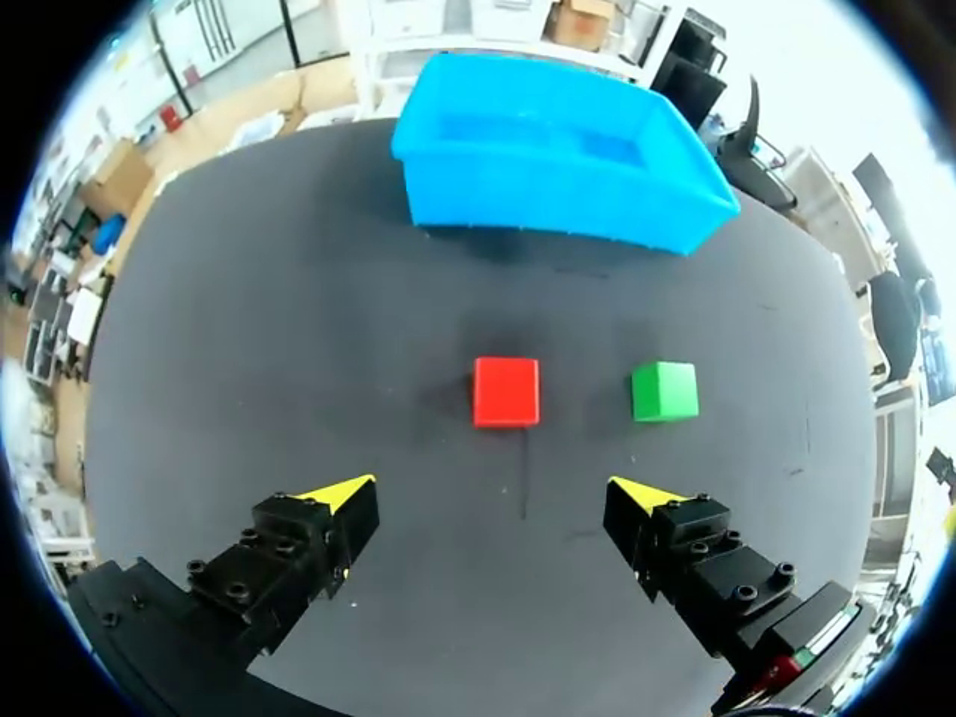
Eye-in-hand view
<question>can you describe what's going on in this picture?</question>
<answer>a dark tabletop holds a couple of small colored blocks, with a bright blue plastic bin behind them. two black gripper jaws with yellow tips reach in from the bottom of the view. around the table is a cluttered room with shelves, boxes and chairs.</answer>
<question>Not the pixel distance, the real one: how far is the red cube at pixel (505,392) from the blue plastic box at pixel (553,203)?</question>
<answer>about 12.2cm</answer>
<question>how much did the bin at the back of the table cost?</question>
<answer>can't tell from the photo.</answer>
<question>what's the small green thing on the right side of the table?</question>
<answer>it's a small green cube-shaped block.</answer>
